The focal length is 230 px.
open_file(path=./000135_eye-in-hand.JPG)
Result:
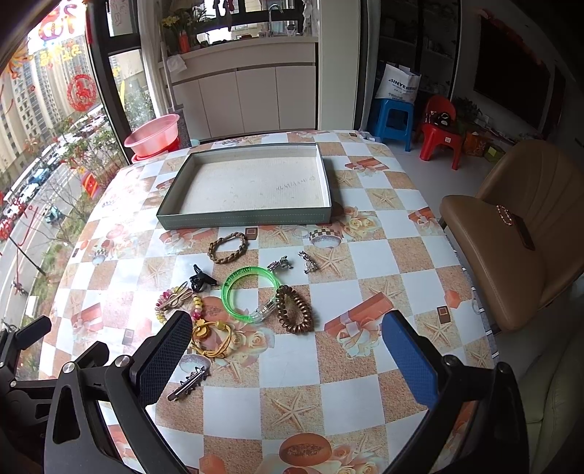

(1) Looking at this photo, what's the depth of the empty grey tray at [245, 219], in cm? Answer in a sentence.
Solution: Relative to the camera, the empty grey tray at [245, 219] sits at a depth of 34.3 cm.
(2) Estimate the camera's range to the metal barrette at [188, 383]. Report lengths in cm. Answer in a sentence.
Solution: Judging by eye, the metal barrette at [188, 383] is 20.8 cm from the camera.
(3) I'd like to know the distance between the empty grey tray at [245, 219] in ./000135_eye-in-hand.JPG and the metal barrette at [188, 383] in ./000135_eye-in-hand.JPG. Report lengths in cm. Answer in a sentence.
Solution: As the crow flies, the empty grey tray at [245, 219] in ./000135_eye-in-hand.JPG to the metal barrette at [188, 383] in ./000135_eye-in-hand.JPG is 24.7 cm.
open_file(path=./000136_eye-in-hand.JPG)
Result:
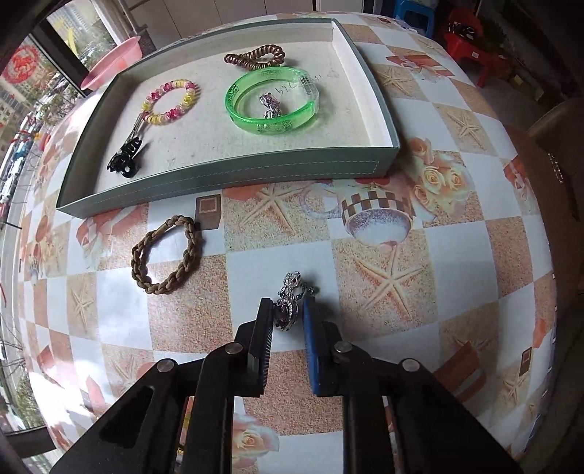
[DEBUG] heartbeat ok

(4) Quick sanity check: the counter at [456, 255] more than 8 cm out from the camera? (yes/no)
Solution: Yes
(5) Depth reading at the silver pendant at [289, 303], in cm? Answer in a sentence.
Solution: The z-distance from the camera to the silver pendant at [289, 303] is 12.0 cm.
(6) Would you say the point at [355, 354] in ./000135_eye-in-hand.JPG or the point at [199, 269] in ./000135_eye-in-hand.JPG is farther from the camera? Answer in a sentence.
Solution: For the point at [355, 354] in ./000135_eye-in-hand.JPG versus the point at [199, 269] in ./000135_eye-in-hand.JPG, the deeper object is the point at [199, 269] in ./000135_eye-in-hand.JPG.
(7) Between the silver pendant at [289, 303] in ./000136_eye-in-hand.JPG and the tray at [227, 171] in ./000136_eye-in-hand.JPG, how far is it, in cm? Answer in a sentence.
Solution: The distance of the tray at [227, 171] in ./000136_eye-in-hand.JPG from the silver pendant at [289, 303] in ./000136_eye-in-hand.JPG is about 8.4 cm.
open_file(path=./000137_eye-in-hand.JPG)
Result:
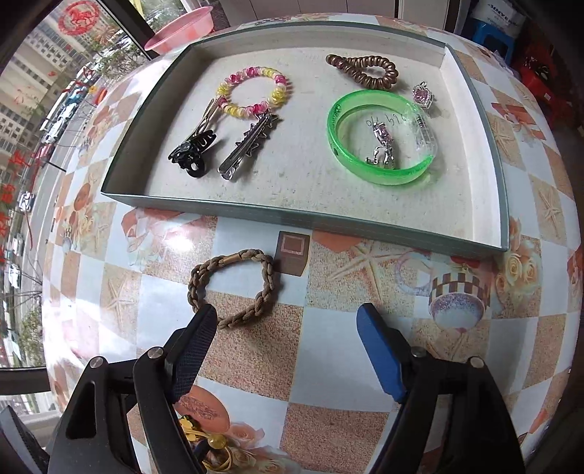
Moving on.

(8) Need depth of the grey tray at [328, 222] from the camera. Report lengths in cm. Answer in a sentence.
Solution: The grey tray at [328, 222] is at a depth of 10.6 cm.
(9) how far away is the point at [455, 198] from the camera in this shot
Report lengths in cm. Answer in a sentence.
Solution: From the lens, the point at [455, 198] is about 11.5 cm away.
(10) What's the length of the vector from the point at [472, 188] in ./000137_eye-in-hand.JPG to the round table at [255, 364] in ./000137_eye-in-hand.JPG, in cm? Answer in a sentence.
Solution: The point at [472, 188] in ./000137_eye-in-hand.JPG and the round table at [255, 364] in ./000137_eye-in-hand.JPG sit about 18.9 cm from each other.
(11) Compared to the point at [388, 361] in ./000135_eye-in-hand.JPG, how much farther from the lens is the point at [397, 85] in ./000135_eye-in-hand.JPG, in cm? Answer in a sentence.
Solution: Taking the point at [388, 361] in ./000135_eye-in-hand.JPG as the reference, the point at [397, 85] in ./000135_eye-in-hand.JPG is farther away by 92.5 cm.
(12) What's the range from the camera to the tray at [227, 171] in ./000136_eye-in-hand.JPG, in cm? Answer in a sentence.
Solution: The image puts the tray at [227, 171] in ./000136_eye-in-hand.JPG at a depth of 12.4 cm.
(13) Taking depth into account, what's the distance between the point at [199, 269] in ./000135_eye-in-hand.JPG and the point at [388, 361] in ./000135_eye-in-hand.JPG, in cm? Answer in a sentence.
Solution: The distance separating the point at [199, 269] in ./000135_eye-in-hand.JPG and the point at [388, 361] in ./000135_eye-in-hand.JPG is roughly 26.9 cm.
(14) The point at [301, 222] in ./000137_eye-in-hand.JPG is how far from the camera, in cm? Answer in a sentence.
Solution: Seen from the camera, the point at [301, 222] in ./000137_eye-in-hand.JPG lies at a depth of 11.8 cm.
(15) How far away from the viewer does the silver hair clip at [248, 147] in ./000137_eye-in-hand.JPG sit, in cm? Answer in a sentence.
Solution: Measured from the camera, the silver hair clip at [248, 147] in ./000137_eye-in-hand.JPG is 14.2 cm away.
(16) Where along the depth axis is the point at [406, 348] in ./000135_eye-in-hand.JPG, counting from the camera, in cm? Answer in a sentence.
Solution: Along the camera's viewing axis, the point at [406, 348] in ./000135_eye-in-hand.JPG is 7.7 cm out.
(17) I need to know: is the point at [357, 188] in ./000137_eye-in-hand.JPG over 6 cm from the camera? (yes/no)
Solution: Yes
